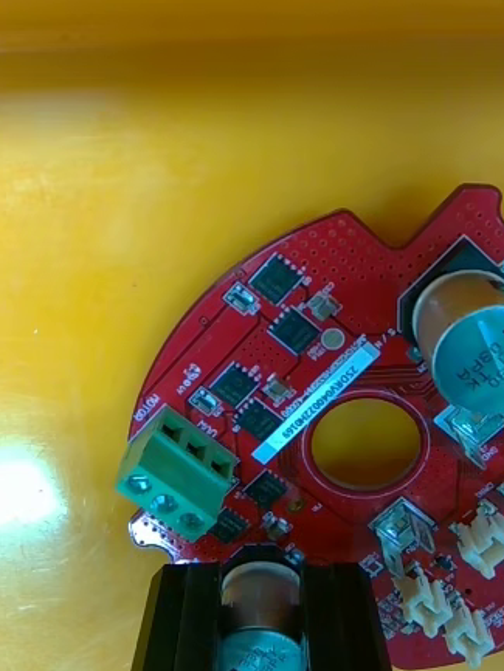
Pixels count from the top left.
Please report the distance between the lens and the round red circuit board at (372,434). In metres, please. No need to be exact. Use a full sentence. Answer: Relative to the camera, the round red circuit board at (372,434) sits at a depth of 0.11 m.
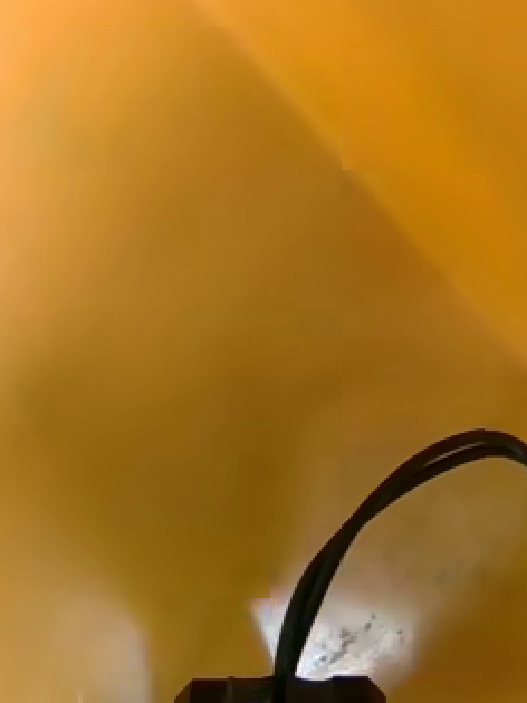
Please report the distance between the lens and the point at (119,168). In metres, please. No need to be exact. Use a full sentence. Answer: Relative to the camera, the point at (119,168) sits at a depth of 0.10 m.
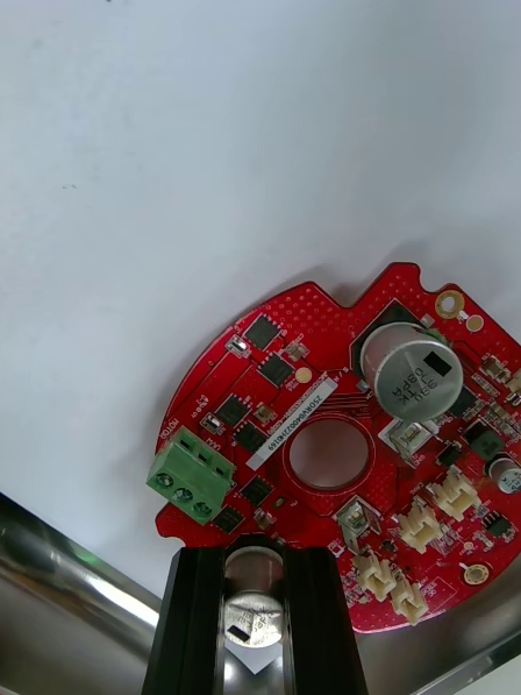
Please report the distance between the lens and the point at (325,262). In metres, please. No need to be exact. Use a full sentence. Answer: Relative to the camera, the point at (325,262) sits at a depth of 0.10 m.
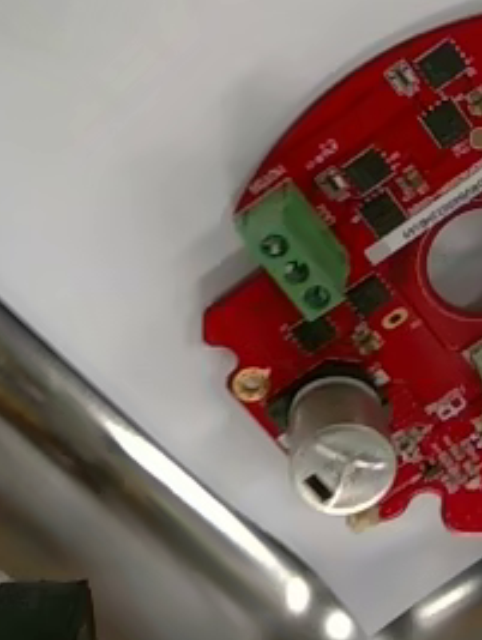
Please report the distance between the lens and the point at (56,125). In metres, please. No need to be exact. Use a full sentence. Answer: Relative to the camera, the point at (56,125) sits at a depth of 0.14 m.
